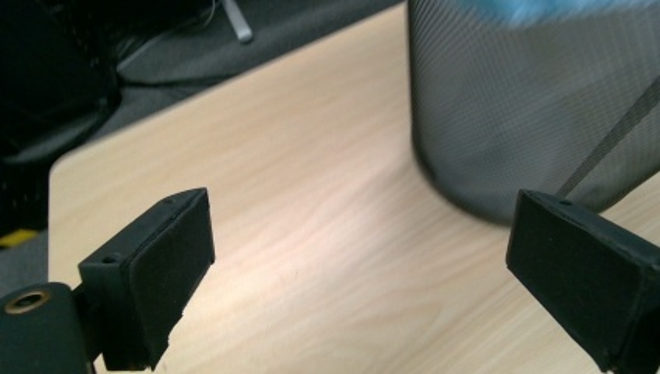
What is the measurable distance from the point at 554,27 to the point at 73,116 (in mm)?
1788

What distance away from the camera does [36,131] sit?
139.7cm

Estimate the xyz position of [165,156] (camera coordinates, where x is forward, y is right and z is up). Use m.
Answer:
(0.381, -0.185, 0.034)

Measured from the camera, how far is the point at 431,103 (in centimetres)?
23.1

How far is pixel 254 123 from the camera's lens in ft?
1.278

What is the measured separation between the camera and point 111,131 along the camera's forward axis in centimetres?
142.1

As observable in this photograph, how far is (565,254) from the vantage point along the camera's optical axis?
7.6 cm

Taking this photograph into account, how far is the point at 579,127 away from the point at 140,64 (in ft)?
6.371

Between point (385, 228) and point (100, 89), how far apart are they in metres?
1.604

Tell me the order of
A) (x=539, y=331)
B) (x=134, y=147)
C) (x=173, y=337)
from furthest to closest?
(x=134, y=147)
(x=173, y=337)
(x=539, y=331)

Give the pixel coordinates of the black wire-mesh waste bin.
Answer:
(537, 102)

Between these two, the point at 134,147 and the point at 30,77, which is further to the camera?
the point at 30,77

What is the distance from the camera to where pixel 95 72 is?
54.84 inches

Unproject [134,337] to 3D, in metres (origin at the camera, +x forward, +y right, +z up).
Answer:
(0.064, -0.037, -0.029)

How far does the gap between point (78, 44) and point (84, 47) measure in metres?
0.033

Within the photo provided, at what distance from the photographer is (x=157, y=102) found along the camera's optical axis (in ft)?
4.895

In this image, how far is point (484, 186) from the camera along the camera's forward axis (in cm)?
24.9

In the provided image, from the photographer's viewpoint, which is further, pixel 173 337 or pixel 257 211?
pixel 257 211
